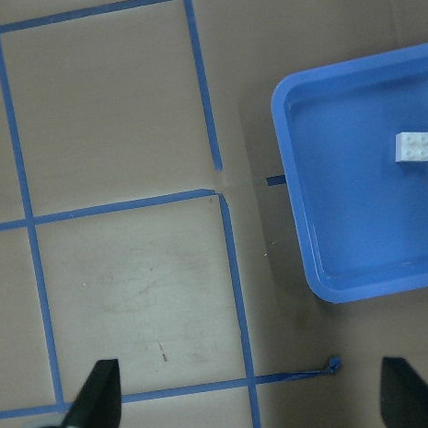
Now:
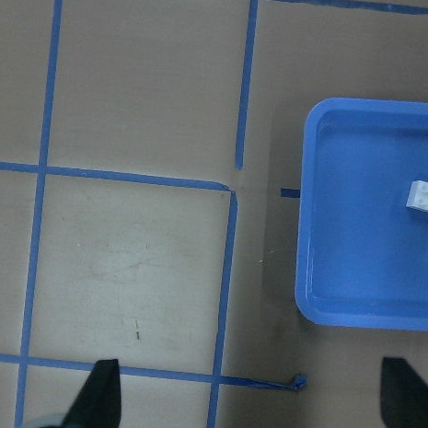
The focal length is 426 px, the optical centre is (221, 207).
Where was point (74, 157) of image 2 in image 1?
[57, 201]
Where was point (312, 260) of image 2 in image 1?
[315, 240]
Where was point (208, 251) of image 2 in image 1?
[211, 258]
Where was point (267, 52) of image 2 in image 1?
[217, 47]
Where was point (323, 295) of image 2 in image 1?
[336, 273]
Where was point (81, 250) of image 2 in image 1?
[88, 289]
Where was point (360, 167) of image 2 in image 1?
[339, 135]
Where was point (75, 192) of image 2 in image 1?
[68, 234]
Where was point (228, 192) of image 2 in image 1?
[216, 196]
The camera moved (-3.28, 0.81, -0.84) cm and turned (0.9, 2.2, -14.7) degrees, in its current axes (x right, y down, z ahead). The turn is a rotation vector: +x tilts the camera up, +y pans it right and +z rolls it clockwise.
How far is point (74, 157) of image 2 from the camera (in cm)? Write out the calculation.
Match in image 1: (57, 201)
Lens distortion: small
With the camera's turn undone = (57, 201) rotated by (-0.9, -2.2, 14.7) degrees = (44, 163)
Parallax in x = 44 - 74 = -30 px
Pixels from centre = 44 - 221 = -177 px
Depth = (focal length · move right - pixels from centre · move ahead) / parallax = (426 · (-3.28) - (-177) · (-0.84)) / (-30) = (-1397.28 - 148.68) / (-30) = -1545.96 / (-30) = 51.5 cm
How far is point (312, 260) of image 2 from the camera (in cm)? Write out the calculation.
Match in image 1: (315, 240)
Lens distortion: small
With the camera's turn undone = (315, 240) rotated by (-0.9, -2.2, 14.7) degrees = (286, 267)
Parallax in x = 286 - 312 = -26 px
Pixels from centre = 286 - 221 = 65 px
Depth = (focal length · move right - pixels from centre · move ahead) / parallax = (426 · (-3.28) - 65 · (-0.84)) / (-26) = (-1397.28 - (-54.6)) / (-26) = -1342.68 / (-26) = 51.6 cm
